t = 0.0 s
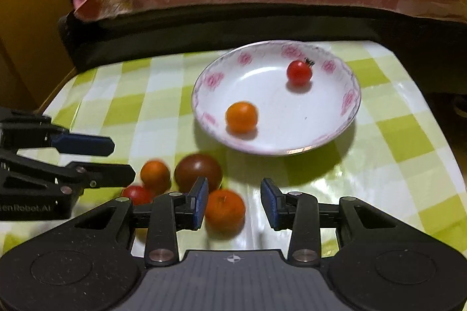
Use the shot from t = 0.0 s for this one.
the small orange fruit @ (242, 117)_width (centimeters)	3.3
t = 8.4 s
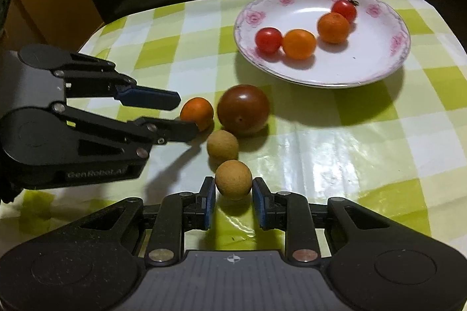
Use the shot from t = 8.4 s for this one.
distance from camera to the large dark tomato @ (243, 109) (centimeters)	18.1
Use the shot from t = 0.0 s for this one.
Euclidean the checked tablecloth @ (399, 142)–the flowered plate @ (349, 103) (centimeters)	7.1
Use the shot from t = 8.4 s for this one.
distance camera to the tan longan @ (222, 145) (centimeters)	18.4
